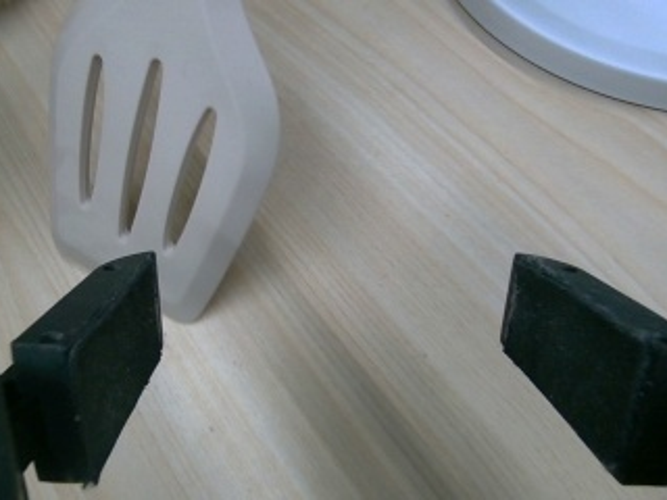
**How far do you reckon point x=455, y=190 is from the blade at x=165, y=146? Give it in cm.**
9.6 centimetres.

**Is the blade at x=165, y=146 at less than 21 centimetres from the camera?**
Yes.

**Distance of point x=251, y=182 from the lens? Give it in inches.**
5.1 inches.

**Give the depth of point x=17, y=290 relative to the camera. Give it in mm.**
158 millimetres.

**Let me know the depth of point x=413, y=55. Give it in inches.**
7.0 inches.

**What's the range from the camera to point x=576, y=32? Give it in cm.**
16.2 centimetres.

